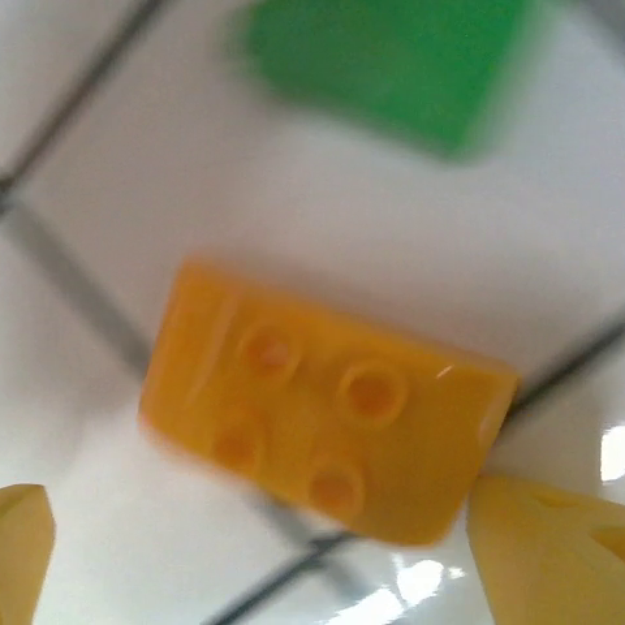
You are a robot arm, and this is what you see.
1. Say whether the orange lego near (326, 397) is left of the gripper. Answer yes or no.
No.
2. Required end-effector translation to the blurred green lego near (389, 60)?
Right: 0.8 inches, up: 2.9 inches, forward: 0.9 inches.
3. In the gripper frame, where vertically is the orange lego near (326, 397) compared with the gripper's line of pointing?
Up: 0.9 inches.
